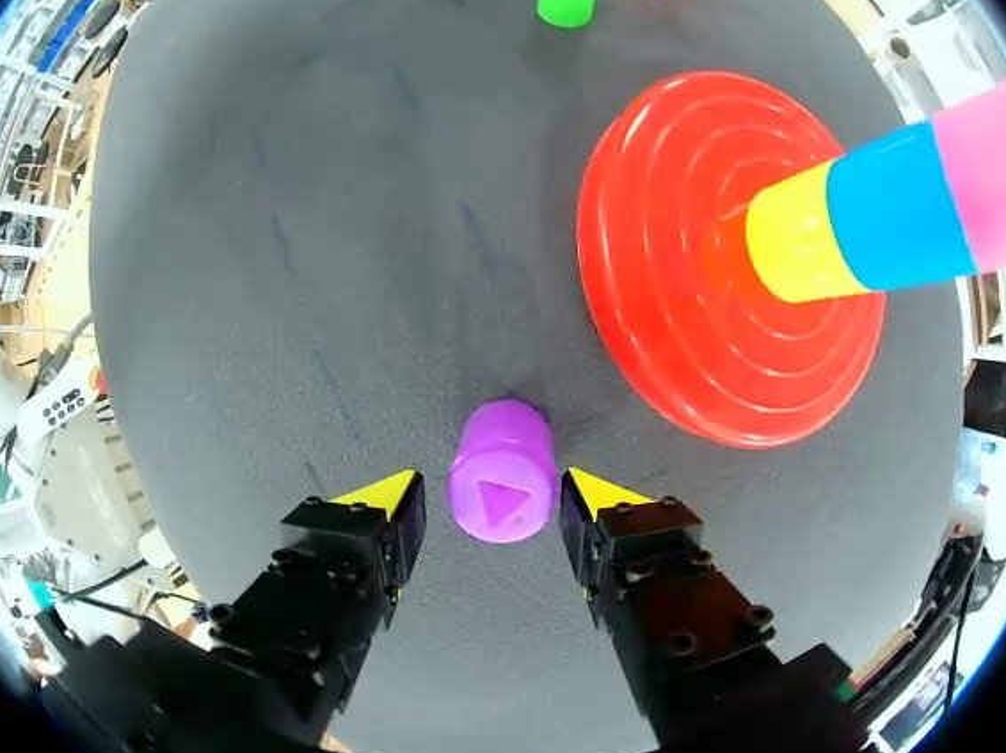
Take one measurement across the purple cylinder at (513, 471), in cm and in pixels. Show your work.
Physical size ~ 3.1 cm
Endpoints: (448, 471), (557, 471)
Size in pixels = 557 - 448 = 109 px
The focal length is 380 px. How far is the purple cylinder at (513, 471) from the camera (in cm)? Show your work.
Depth = focal length * physical size / size in pixels = 380 * 3.1 / 109 = 10.8 cm
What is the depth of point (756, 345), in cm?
12.2
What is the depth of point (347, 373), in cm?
15.3
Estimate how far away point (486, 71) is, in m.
0.140
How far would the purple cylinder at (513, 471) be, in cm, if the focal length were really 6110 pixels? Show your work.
Depth = focal length * physical size / size in pixels = 6110 * 3.1 / 109 = 173.8 cm
